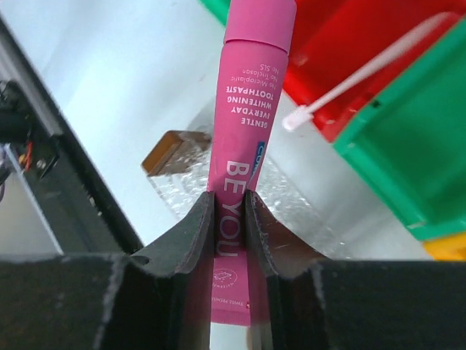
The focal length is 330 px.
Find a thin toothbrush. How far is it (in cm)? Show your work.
Pixel: (366, 69)
Edges: (283, 127), (449, 13)
Apparent size = √((449 - 283)² + (127 - 13)²) = 201 px
Physical size ≈ 18.3 cm
Depth = focal length × physical size / apparent size = 330 × 18.3 / 201 = 30.0 cm
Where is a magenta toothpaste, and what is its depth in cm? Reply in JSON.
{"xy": [248, 108], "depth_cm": 13.0}
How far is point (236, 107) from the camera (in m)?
0.13
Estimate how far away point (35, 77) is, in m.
0.61
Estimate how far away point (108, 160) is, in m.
0.52
